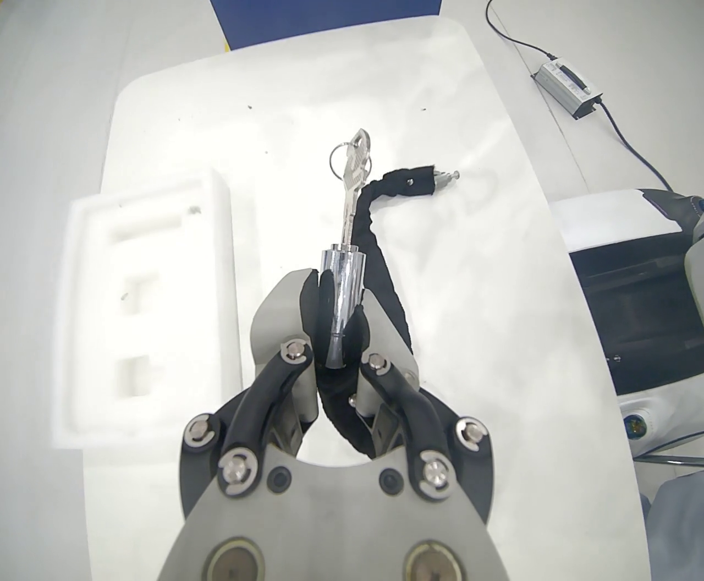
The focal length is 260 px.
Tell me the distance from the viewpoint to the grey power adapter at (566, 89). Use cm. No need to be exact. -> 99 cm
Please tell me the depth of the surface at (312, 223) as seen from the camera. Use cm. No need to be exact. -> 33 cm
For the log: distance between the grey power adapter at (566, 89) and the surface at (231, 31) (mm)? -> 1318 mm
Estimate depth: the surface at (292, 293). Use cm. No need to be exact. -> 11 cm
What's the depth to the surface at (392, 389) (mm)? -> 81 mm
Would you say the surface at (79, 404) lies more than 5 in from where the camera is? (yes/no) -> Yes
